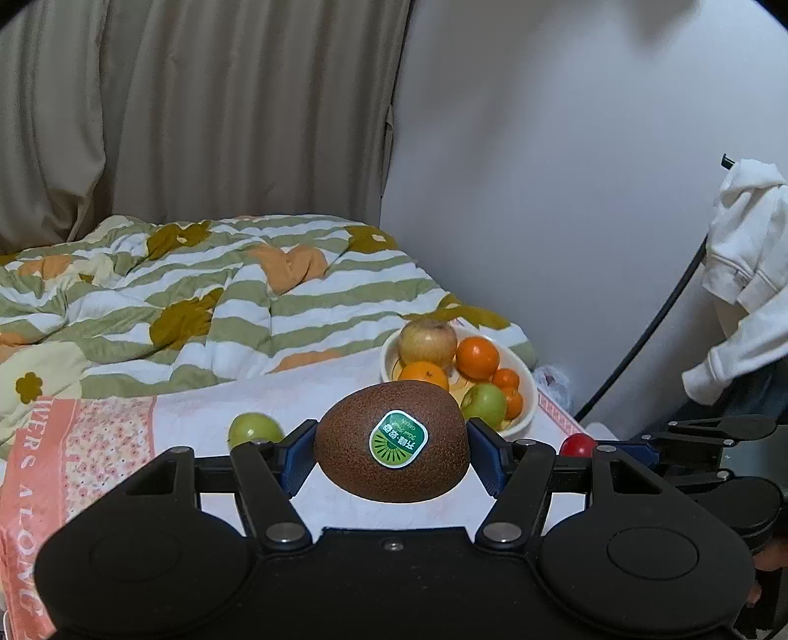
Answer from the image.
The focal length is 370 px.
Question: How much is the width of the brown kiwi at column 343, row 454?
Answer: approx. 5.7cm

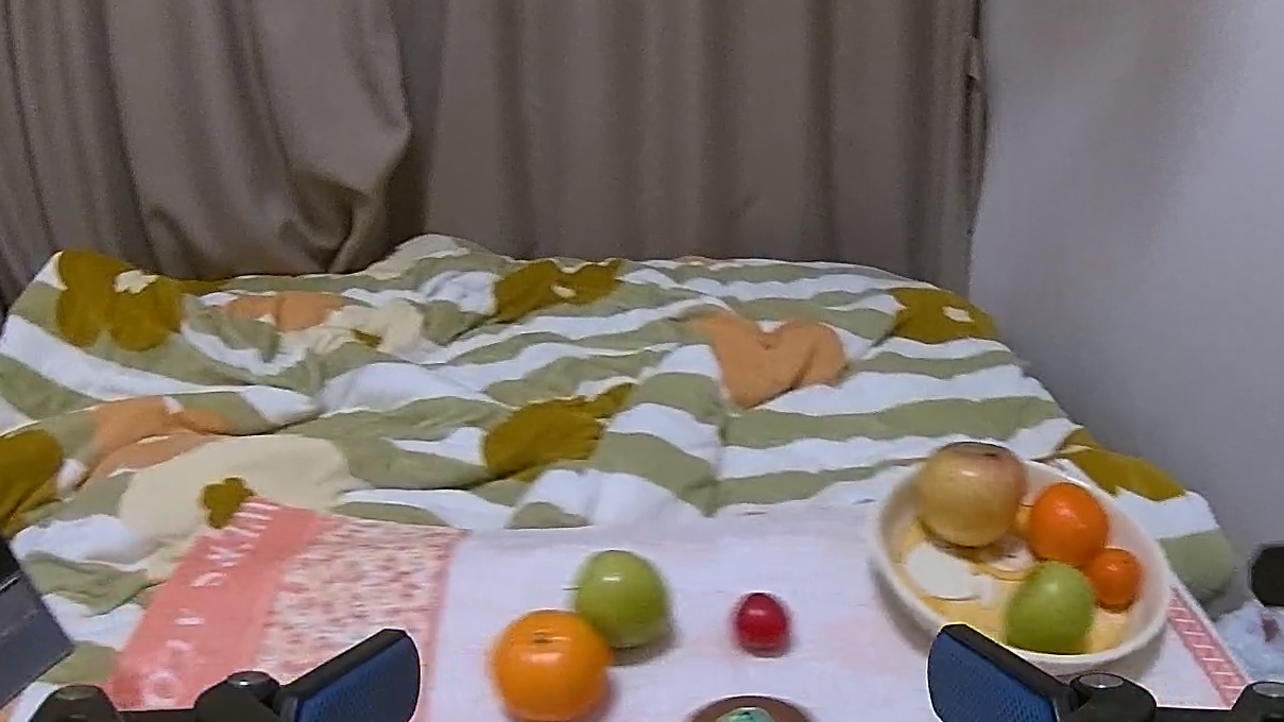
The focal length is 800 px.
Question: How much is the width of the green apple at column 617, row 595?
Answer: approx. 4.9cm

